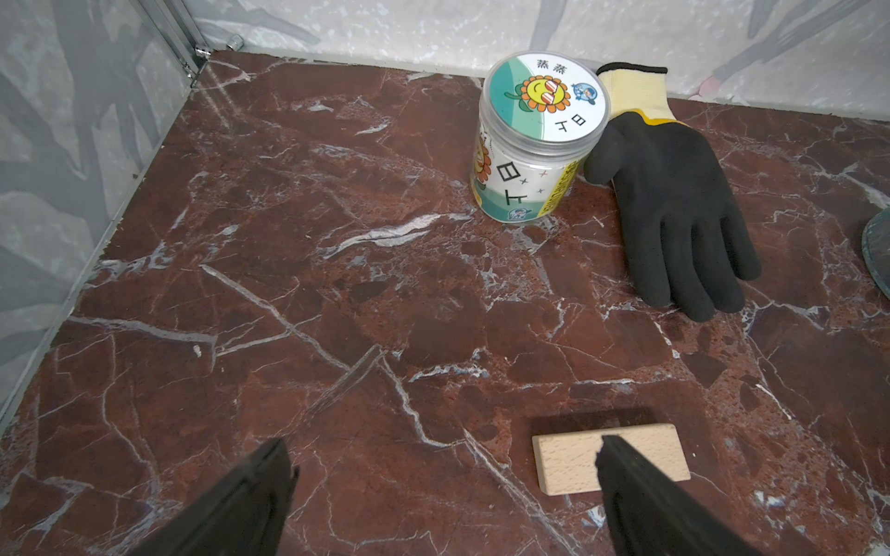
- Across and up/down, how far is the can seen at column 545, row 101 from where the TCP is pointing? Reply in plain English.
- I'd say 0.065 meters right and 0.092 meters up.
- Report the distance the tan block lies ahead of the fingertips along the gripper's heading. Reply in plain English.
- 0.062 meters or so.
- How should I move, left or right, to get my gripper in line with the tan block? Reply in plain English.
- right
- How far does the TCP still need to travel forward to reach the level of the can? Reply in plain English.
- 0.163 meters or so.
